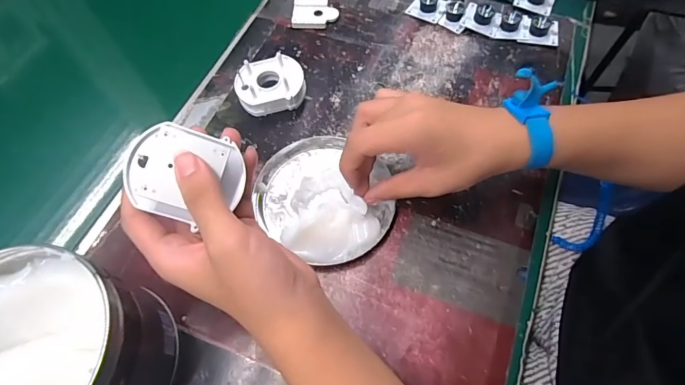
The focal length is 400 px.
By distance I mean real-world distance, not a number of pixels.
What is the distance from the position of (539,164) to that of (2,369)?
0.410 meters

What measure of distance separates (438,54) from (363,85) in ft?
0.315

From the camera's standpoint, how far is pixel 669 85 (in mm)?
908

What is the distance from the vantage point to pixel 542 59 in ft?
1.467

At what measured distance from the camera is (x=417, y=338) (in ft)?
1.048

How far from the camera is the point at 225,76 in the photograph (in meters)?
0.454

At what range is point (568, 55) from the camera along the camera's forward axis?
1.476 ft

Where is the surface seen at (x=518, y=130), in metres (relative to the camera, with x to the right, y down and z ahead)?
(0.134, -0.047, 0.306)

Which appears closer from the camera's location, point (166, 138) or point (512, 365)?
point (166, 138)

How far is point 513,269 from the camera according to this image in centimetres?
34.0

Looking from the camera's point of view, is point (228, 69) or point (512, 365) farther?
point (228, 69)

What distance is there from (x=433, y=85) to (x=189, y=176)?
298mm

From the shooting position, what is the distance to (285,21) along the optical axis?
0.491m

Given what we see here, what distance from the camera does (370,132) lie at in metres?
0.296

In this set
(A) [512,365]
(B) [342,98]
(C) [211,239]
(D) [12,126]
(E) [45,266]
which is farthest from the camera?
(D) [12,126]

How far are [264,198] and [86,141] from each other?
831 millimetres

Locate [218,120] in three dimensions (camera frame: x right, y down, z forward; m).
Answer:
(-0.131, -0.076, 0.423)

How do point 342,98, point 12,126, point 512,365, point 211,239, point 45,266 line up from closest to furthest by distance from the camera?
1. point 211,239
2. point 45,266
3. point 512,365
4. point 342,98
5. point 12,126

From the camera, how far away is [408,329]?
32.3cm

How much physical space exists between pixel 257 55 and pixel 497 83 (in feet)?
0.896

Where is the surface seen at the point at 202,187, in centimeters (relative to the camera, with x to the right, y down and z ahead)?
(-7.9, -0.3, 22.6)

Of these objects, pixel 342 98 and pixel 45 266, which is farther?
pixel 342 98

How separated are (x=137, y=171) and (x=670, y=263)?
41.0cm
